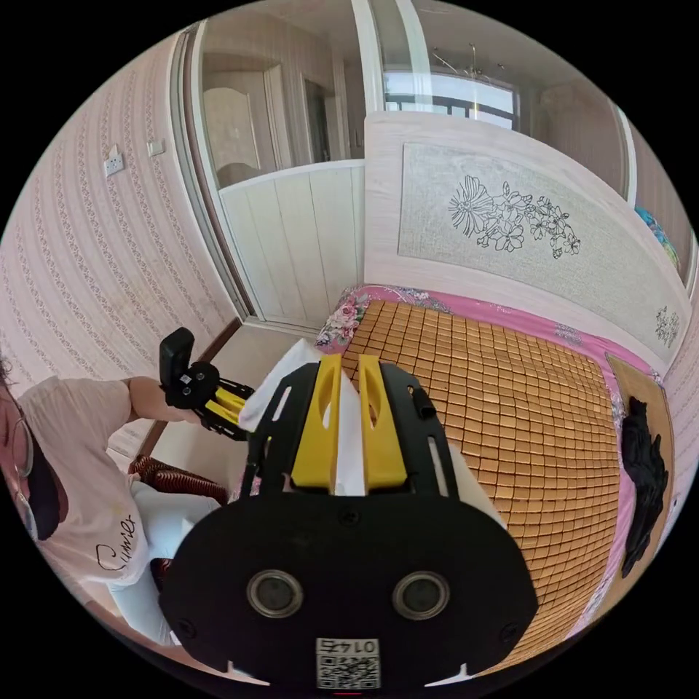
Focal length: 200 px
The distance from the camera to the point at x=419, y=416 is 0.08 m.
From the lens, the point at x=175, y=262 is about 0.87 m away.
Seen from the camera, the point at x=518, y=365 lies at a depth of 0.33 m.
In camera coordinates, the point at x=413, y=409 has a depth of 0.08 m.
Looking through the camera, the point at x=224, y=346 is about 1.35 m away.
